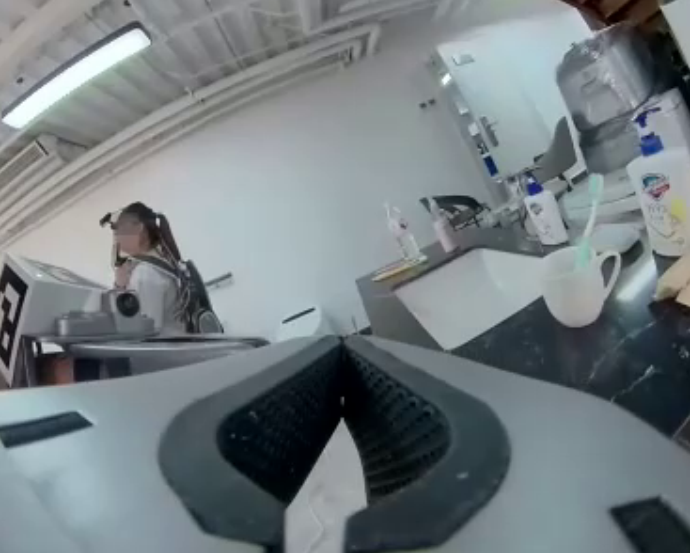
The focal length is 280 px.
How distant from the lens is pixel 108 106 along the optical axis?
69.58 inches

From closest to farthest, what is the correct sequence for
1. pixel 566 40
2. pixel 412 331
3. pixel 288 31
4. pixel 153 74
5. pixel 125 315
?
1. pixel 125 315
2. pixel 412 331
3. pixel 153 74
4. pixel 288 31
5. pixel 566 40

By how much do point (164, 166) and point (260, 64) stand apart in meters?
1.40

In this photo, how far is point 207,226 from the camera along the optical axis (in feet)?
8.20

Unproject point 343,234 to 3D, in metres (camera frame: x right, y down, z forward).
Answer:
(-0.017, -0.379, 2.561)

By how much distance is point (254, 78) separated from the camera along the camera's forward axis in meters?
1.97

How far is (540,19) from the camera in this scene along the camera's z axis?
223.5cm

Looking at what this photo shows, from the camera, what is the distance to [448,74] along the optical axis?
7.493 ft

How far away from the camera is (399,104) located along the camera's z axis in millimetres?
2401

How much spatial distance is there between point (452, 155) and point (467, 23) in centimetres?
172.2

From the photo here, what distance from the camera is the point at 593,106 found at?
0.98 meters

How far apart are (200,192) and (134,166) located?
0.85m

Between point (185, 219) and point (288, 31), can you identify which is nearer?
point (288, 31)

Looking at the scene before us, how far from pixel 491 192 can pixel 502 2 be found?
260.6 centimetres

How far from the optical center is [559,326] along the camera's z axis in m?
0.33

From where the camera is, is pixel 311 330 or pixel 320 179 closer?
pixel 311 330

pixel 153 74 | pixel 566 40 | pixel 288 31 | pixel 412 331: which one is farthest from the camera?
pixel 566 40

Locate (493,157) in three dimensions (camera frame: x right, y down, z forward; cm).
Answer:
(149.4, -111.5, 244.1)

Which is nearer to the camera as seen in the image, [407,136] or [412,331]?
[412,331]

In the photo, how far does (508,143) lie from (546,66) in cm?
130.7

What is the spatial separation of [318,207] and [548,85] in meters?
3.02

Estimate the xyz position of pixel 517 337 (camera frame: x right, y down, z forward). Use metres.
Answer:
(0.230, 0.092, 0.361)

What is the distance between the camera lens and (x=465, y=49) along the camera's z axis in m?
2.26
